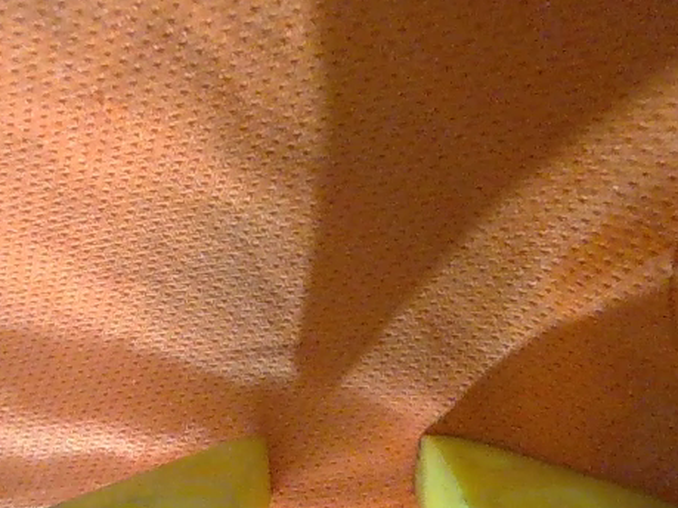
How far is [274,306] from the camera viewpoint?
0.259 ft

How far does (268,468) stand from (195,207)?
0.140 feet

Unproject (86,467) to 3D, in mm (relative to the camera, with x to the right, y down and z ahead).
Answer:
(-44, 37, 101)

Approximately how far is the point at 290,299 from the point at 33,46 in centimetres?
4.4

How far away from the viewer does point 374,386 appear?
0.276 feet

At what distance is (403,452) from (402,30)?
0.061m

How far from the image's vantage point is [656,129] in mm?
61

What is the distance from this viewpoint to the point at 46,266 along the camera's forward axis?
81 mm

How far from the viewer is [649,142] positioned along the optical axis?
0.062 meters

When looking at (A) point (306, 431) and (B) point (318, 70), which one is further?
(A) point (306, 431)

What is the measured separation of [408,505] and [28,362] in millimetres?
66

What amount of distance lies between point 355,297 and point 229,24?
0.123ft

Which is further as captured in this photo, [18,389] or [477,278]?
[18,389]

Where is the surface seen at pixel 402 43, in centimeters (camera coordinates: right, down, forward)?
(0.7, -2.2, 6.1)

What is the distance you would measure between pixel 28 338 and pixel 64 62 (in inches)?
1.78

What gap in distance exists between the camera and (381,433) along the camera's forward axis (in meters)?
0.088

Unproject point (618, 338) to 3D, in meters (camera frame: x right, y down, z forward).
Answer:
(0.036, 0.011, 0.074)

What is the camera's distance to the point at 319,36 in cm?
6.1

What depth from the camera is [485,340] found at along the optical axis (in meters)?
0.078

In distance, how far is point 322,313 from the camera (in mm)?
79
